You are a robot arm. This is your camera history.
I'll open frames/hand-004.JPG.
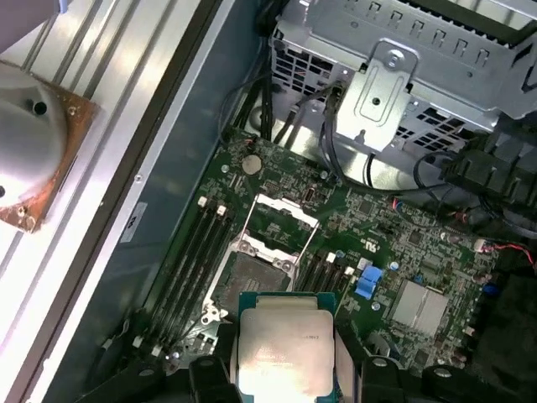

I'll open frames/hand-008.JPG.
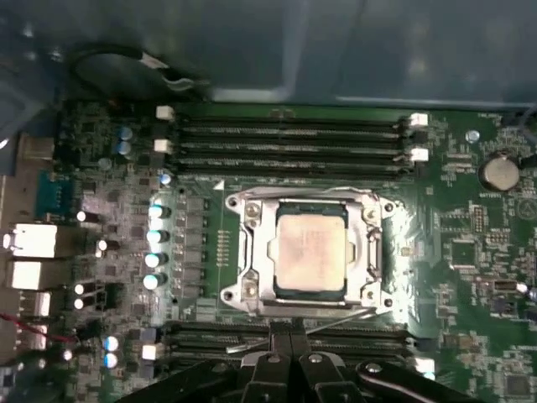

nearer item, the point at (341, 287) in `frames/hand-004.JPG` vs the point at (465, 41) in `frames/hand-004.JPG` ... The point at (465, 41) in `frames/hand-004.JPG`.
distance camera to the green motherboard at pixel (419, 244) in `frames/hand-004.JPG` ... 33.3 cm.
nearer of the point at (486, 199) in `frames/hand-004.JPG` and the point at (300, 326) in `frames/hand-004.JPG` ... The point at (300, 326) in `frames/hand-004.JPG`.
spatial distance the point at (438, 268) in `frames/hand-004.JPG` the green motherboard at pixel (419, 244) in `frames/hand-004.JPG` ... 3.0 cm.
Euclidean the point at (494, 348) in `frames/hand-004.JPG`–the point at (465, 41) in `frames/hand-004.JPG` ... 25.8 cm.
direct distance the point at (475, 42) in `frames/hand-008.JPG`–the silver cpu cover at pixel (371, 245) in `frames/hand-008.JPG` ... 11.1 cm.
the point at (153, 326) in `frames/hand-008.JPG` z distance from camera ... 18.1 cm.
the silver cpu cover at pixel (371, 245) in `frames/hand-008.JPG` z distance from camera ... 19.4 cm.
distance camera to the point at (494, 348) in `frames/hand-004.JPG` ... 28.3 cm.
